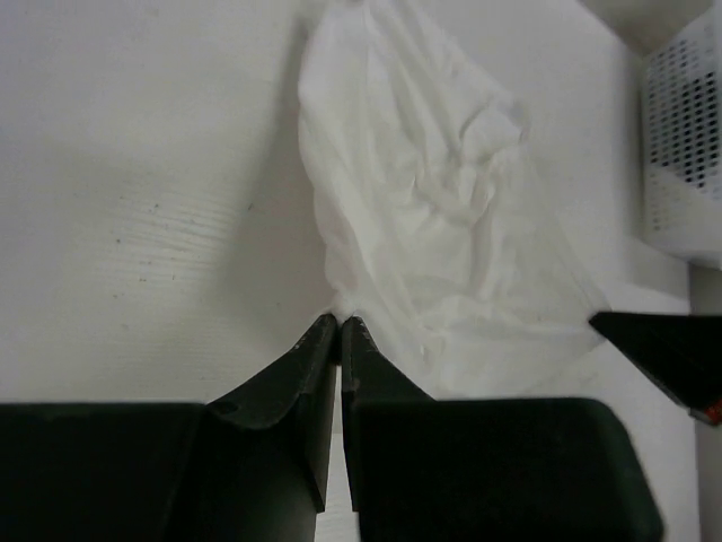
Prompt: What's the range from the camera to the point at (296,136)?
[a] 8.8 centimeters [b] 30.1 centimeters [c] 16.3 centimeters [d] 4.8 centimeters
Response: [b] 30.1 centimeters

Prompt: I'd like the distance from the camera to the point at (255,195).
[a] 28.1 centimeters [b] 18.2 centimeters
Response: [a] 28.1 centimeters

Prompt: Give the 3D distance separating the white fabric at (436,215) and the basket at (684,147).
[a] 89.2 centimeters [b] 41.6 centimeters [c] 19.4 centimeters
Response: [b] 41.6 centimeters

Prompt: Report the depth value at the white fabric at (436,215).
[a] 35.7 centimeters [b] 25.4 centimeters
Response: [a] 35.7 centimeters

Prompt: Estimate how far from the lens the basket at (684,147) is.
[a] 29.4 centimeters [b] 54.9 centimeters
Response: [b] 54.9 centimeters

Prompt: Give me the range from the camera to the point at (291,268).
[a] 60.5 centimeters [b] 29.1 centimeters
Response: [b] 29.1 centimeters

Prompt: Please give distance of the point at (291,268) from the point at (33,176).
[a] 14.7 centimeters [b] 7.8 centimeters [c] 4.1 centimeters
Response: [a] 14.7 centimeters

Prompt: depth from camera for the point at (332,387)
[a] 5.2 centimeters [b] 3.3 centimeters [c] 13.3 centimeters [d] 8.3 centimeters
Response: [c] 13.3 centimeters

